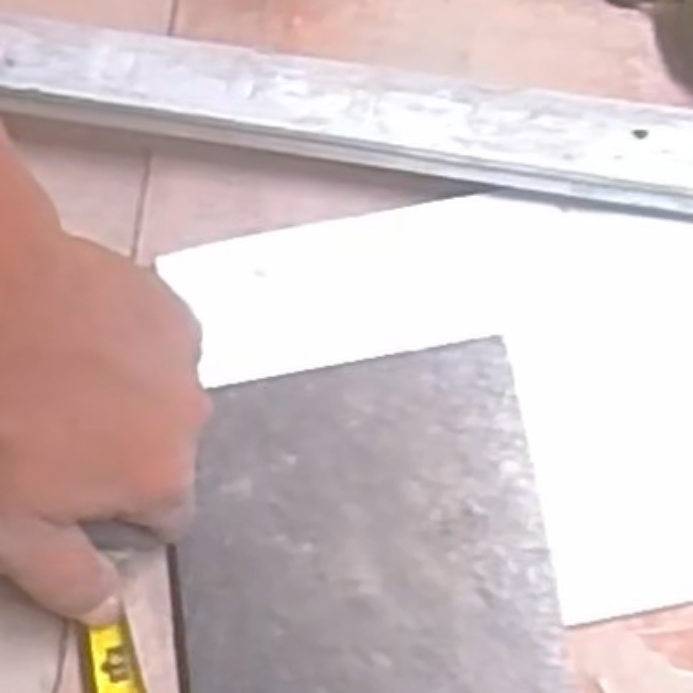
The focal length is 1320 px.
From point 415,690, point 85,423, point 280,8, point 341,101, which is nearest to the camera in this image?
point 85,423

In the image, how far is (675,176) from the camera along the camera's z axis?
477 mm

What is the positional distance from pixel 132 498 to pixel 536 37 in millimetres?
274

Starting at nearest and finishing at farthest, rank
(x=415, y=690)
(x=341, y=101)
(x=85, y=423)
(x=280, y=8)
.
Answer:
(x=85, y=423) < (x=415, y=690) < (x=341, y=101) < (x=280, y=8)

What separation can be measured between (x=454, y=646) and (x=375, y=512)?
5.2cm

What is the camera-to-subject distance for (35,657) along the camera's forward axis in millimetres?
461

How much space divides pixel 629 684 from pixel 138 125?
10.54 inches

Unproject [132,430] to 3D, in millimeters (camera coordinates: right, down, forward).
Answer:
(-63, 25, 386)

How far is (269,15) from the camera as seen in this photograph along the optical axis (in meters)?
0.55

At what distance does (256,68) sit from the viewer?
49.4cm

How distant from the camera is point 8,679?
459mm

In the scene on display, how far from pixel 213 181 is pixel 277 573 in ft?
0.54

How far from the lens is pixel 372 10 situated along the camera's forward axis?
55.0 cm

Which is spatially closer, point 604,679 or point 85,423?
point 85,423

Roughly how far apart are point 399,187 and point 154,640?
7.56 inches

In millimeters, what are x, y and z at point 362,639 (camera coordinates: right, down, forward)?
(5, 95, 432)

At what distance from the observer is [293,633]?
436 mm

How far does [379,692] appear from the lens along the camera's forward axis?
1.392 feet

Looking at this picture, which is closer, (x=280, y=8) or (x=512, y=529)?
(x=512, y=529)

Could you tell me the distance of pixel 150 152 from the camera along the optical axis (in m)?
0.53

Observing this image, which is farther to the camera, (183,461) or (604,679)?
(604,679)

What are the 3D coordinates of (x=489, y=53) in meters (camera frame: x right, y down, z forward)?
(0.059, -0.122, 0.547)

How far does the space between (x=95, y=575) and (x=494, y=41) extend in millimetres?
281
